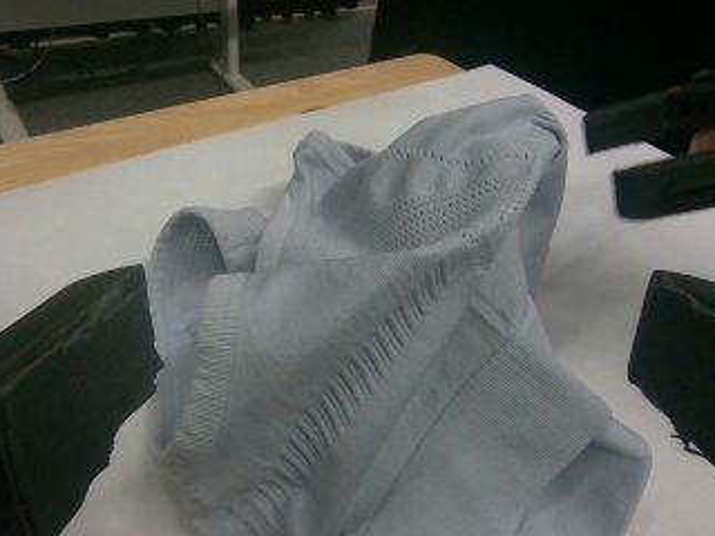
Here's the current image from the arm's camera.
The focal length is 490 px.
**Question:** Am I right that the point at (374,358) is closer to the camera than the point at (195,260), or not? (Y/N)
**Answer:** Y.

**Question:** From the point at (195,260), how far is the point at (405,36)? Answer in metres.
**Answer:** 1.349

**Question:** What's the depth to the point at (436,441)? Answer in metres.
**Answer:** 0.200

